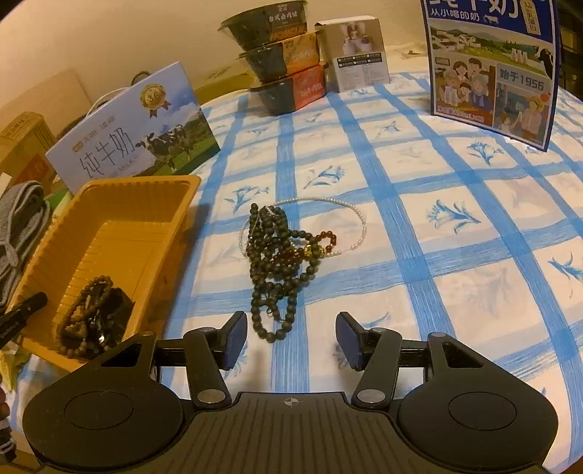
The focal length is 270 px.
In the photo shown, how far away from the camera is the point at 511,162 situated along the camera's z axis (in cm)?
27.2

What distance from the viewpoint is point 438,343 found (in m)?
0.08

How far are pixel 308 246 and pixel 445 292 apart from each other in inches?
5.27

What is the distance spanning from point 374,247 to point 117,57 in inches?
56.72

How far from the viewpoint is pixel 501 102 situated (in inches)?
11.13

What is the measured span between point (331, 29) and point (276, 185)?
1.403 feet

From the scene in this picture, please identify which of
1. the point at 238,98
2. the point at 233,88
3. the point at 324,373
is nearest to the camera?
the point at 324,373

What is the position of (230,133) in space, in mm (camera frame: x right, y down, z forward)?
(-132, -259, 548)

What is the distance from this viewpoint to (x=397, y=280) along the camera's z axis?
0.717 feet

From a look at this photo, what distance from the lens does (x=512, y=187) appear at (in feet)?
0.80

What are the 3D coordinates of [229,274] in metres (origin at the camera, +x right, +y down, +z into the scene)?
(-0.063, 0.023, 0.276)

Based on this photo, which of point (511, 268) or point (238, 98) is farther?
point (238, 98)

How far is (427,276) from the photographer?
21.2 cm

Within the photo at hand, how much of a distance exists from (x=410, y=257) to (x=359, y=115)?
1.140 feet

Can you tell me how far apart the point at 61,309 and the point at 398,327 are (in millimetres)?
405

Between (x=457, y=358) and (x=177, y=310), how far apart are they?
257mm

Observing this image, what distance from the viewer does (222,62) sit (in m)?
0.97

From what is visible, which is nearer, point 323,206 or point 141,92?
point 323,206

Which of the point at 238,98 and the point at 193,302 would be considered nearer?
the point at 193,302

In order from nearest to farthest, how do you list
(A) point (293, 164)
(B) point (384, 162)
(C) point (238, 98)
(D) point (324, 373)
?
(D) point (324, 373) < (B) point (384, 162) < (A) point (293, 164) < (C) point (238, 98)

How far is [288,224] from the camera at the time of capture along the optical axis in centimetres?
30.3

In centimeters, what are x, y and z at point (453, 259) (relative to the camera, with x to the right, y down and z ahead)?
(14.7, 0.6, 21.4)

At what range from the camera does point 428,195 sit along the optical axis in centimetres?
27.4
